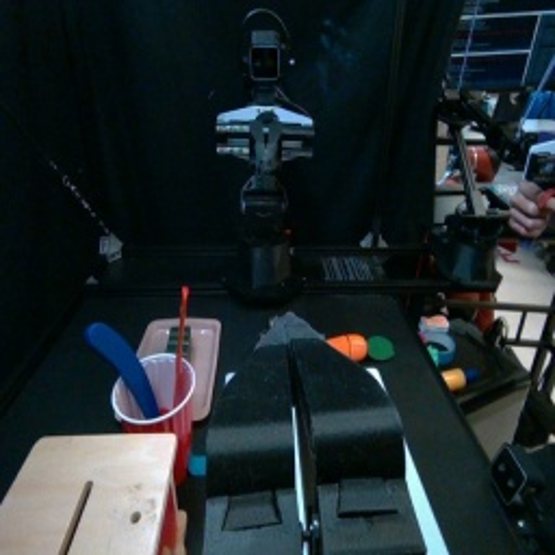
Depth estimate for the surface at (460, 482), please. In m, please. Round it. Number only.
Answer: 0.43
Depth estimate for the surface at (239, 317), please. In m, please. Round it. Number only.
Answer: 0.68
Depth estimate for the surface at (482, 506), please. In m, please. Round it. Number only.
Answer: 0.41
